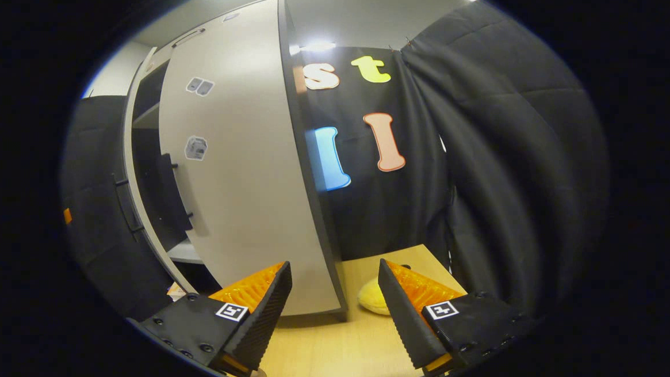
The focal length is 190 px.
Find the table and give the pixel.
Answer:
(333, 356)

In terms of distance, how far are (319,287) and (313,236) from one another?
140 mm

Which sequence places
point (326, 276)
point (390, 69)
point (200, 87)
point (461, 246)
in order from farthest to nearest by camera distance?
point (390, 69)
point (461, 246)
point (326, 276)
point (200, 87)

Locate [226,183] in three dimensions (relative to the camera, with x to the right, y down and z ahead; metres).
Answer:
(-0.160, -0.007, 0.238)

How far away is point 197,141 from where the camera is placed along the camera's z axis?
0.208 m

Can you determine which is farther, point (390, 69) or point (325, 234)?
point (390, 69)

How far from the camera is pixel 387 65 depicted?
0.895m

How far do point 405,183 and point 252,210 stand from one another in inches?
30.95

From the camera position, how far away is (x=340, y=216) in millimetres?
787

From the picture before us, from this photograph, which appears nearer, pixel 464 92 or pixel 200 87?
pixel 200 87

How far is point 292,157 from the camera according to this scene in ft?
0.841

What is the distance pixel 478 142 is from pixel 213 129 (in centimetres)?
89.2

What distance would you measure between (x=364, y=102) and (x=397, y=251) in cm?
84.5

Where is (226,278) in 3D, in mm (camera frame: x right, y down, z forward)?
(-221, 209, 283)

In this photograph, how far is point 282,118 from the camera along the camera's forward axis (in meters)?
0.240

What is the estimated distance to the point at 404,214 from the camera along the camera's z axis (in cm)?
90.1

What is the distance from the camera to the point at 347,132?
2.578 ft

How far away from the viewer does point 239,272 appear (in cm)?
28.5
